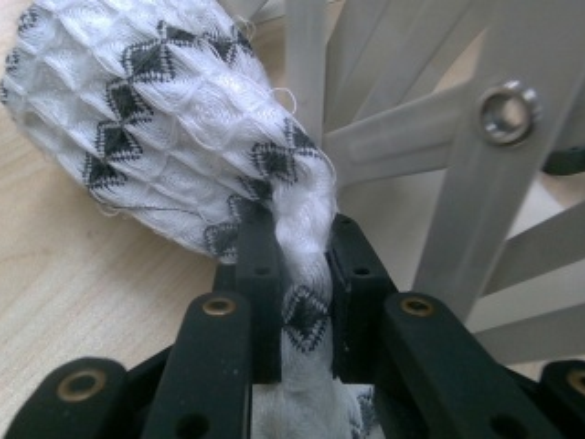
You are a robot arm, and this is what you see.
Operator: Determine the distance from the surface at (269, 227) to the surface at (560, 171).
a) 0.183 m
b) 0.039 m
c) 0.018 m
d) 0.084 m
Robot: a
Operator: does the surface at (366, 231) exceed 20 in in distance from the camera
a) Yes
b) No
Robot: b
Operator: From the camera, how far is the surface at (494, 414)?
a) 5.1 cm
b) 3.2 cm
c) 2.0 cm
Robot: a
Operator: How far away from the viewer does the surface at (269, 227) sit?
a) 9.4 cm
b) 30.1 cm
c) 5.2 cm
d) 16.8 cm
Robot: a
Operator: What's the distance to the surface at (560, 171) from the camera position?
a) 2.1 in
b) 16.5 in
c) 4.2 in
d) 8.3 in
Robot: d
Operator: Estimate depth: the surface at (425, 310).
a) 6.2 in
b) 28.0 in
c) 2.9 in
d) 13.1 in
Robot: c
